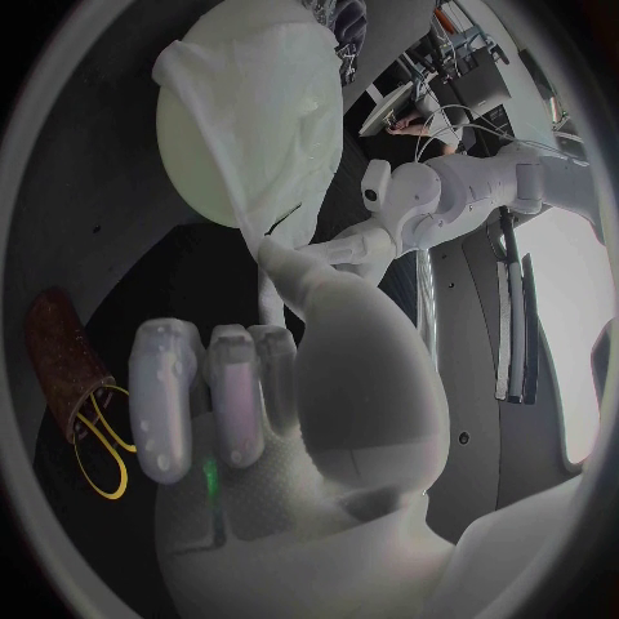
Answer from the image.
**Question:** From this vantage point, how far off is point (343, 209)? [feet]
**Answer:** around 4.2 feet

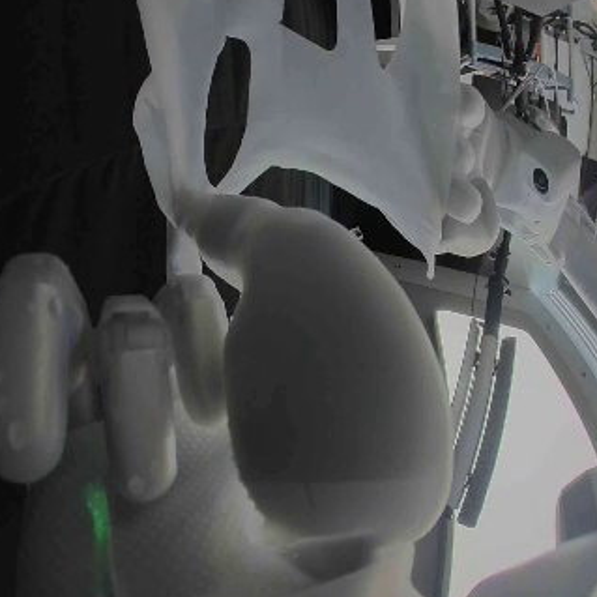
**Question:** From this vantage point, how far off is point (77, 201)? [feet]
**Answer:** around 0.9 feet

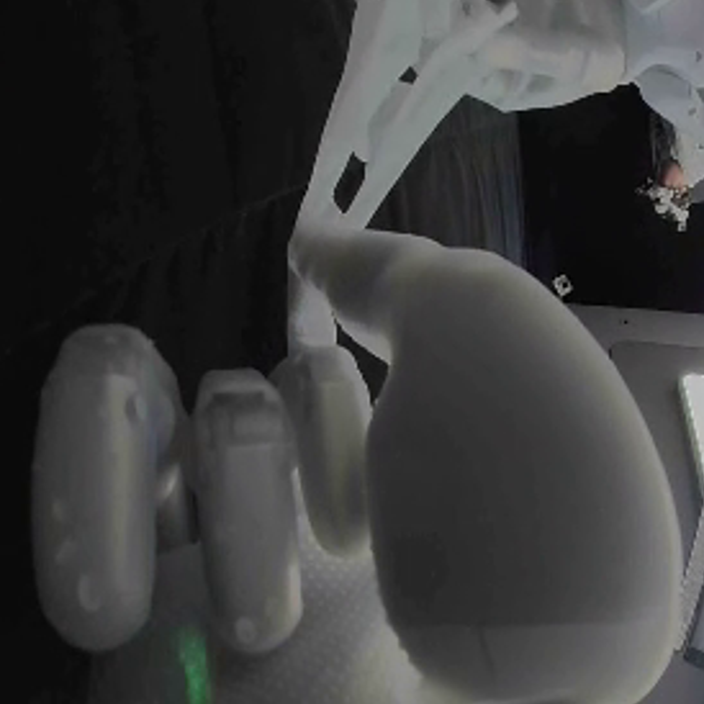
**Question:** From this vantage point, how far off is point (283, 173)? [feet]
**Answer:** around 1.8 feet

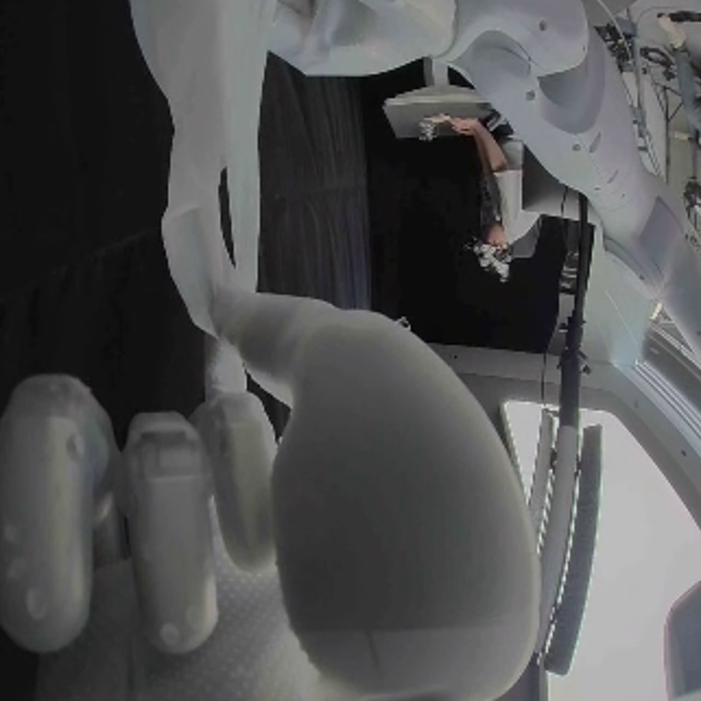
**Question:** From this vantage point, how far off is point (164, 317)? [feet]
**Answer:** around 1.6 feet

